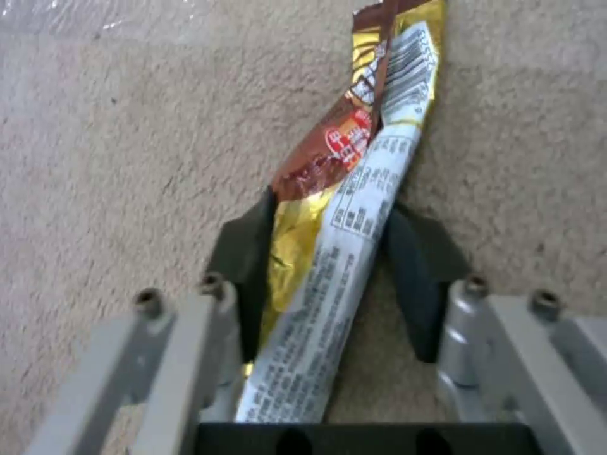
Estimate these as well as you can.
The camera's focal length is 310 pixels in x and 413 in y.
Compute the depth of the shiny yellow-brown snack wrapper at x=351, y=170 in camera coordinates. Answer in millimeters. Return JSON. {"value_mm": 116}
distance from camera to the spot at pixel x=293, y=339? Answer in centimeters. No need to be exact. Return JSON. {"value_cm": 11}
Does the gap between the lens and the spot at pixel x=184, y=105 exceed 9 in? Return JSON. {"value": false}
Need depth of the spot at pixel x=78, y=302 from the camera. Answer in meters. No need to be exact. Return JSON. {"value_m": 0.16}
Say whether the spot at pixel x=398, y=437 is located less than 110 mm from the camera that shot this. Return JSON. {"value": true}
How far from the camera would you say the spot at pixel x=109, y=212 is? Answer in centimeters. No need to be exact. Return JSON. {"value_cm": 17}
